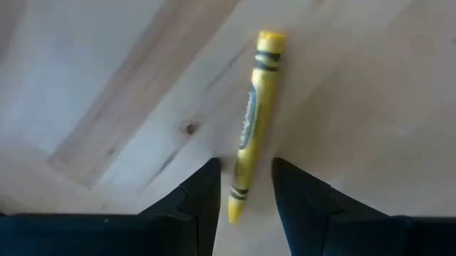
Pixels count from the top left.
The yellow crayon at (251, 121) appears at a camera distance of 93 millimeters.
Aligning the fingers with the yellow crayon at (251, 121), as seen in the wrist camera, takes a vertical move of 27 millimeters up.
